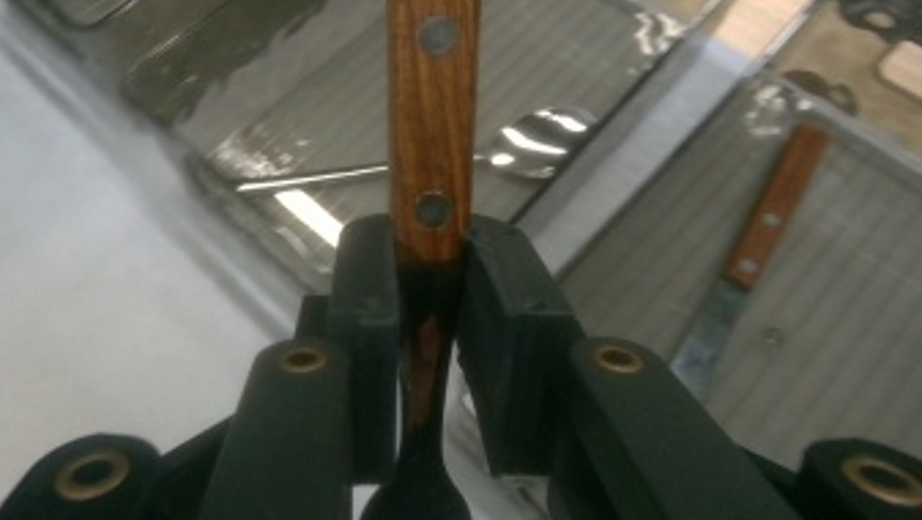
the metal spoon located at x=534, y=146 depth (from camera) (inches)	11.9
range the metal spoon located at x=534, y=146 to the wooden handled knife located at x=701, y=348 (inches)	4.7
